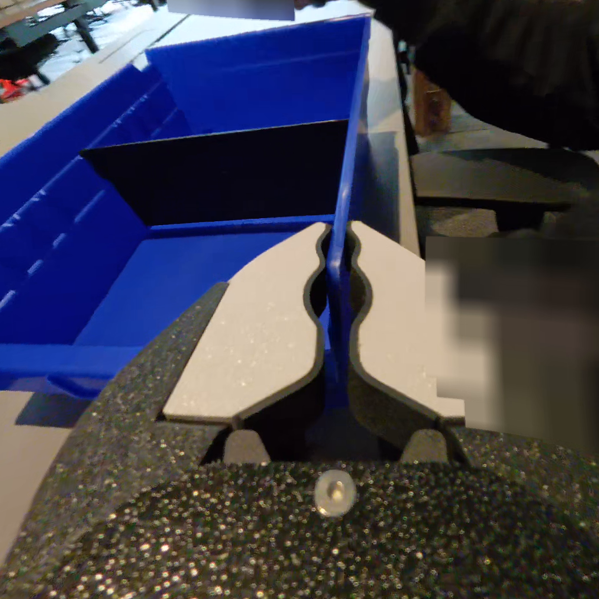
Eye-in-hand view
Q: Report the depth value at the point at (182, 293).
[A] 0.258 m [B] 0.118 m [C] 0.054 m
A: A
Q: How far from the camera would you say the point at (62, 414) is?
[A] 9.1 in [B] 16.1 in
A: A
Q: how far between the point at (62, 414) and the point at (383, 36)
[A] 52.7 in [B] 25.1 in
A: B
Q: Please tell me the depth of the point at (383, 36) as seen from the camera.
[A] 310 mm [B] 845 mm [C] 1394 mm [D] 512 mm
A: D
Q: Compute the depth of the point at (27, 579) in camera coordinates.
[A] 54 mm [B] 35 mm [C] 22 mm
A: A
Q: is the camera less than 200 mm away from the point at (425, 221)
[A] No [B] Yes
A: A
